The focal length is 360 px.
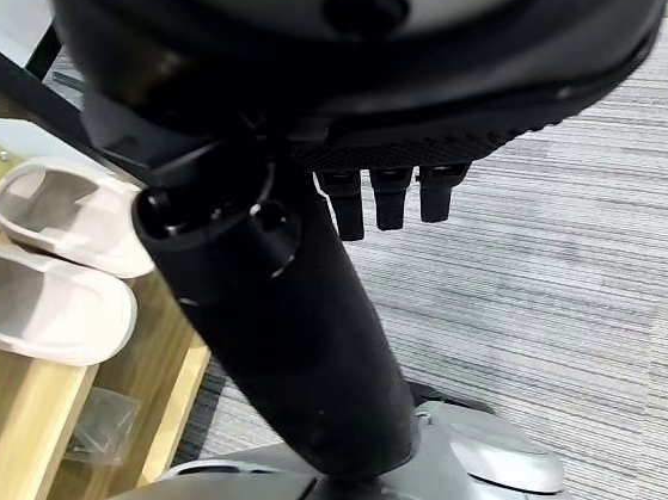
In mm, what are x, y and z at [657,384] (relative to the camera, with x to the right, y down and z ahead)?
(436, 182, 457)

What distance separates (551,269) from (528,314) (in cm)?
8.1

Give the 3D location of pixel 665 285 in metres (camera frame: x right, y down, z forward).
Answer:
(0.475, 0.051, 0.492)

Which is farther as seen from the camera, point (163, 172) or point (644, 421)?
point (644, 421)

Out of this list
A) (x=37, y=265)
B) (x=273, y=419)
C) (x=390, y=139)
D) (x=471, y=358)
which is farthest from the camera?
(x=471, y=358)

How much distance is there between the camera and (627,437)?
17.64 inches

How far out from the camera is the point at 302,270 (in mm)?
67

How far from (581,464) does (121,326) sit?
0.580m

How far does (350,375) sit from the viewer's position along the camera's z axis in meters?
0.079

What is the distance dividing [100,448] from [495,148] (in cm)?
65.7

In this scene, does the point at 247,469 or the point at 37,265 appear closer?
the point at 247,469

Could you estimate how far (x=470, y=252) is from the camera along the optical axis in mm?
585

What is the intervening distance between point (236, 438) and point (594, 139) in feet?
2.544

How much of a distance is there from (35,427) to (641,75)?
3.215 feet

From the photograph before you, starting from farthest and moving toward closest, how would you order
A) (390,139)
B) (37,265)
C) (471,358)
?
1. (471,358)
2. (37,265)
3. (390,139)

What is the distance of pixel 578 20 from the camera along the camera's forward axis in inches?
1.66

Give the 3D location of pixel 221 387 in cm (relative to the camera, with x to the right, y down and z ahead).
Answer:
(-19.5, 24.1, 63.3)

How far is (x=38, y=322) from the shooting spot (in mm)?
370

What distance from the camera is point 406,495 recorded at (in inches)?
4.07

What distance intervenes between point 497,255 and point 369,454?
542mm

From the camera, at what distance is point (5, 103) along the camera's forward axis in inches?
11.08

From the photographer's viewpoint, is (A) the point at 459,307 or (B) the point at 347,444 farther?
(A) the point at 459,307

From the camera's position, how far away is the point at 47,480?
0.358 m
